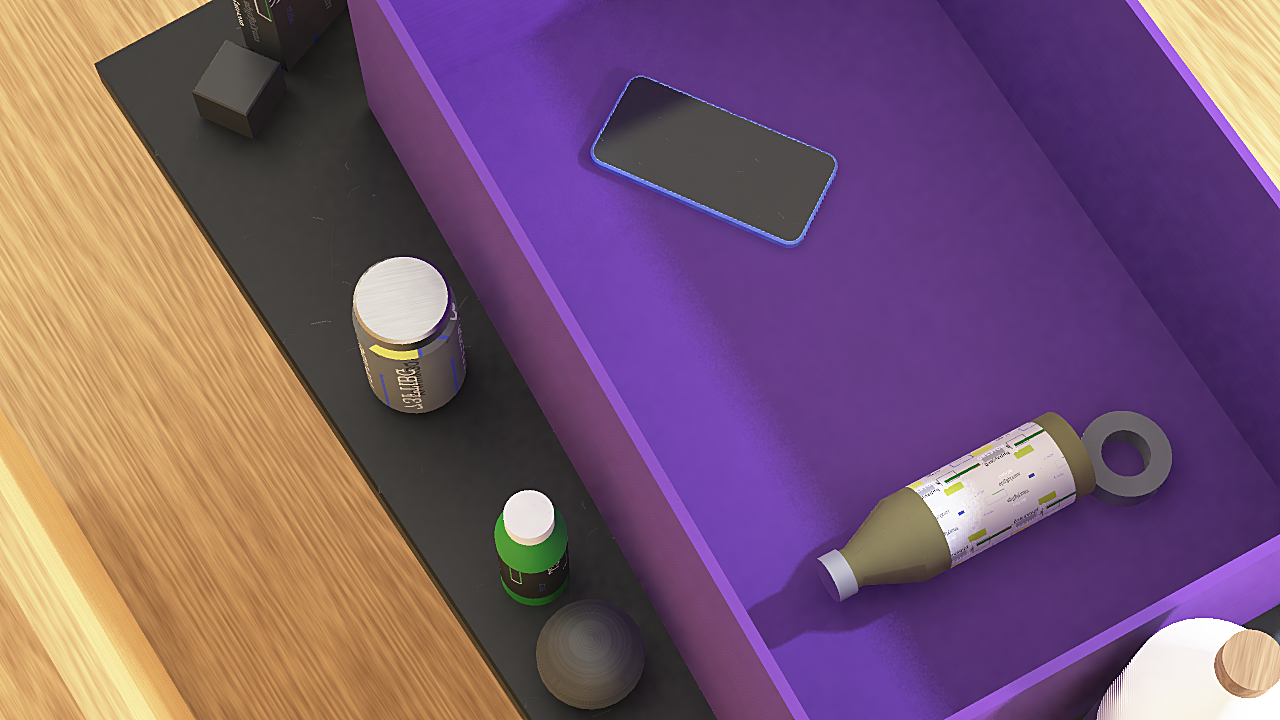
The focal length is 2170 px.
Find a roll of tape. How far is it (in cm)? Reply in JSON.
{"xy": [1142, 440], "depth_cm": 140.0}
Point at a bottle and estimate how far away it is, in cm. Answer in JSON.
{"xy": [532, 549], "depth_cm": 128.7}
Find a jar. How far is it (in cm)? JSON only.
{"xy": [409, 334], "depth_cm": 131.9}
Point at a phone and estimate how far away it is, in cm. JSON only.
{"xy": [714, 161], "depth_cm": 148.5}
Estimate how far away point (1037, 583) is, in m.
1.38
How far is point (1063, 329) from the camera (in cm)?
144.7
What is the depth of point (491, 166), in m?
1.49
